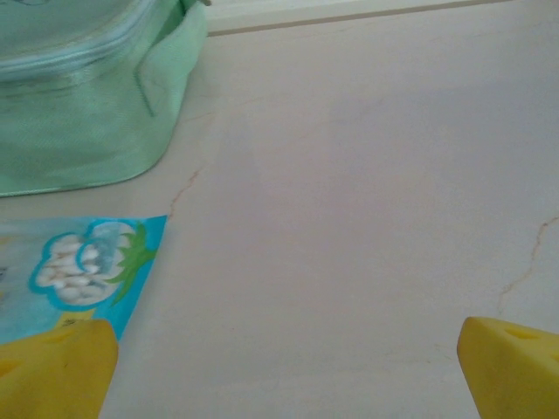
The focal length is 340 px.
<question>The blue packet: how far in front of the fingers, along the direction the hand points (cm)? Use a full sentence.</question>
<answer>Moving straight along its axis, the tool tip reaches the level of the blue packet after 7.4 centimeters.</answer>
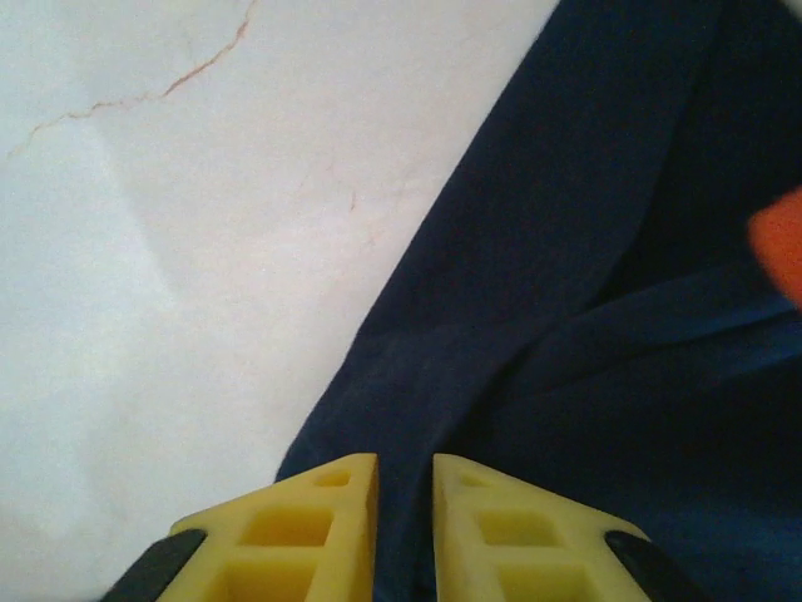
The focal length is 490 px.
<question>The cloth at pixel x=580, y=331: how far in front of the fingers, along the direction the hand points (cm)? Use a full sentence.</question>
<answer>Moving straight along its axis, the tool tip reaches the level of the cloth at pixel x=580, y=331 after 3.8 centimeters.</answer>
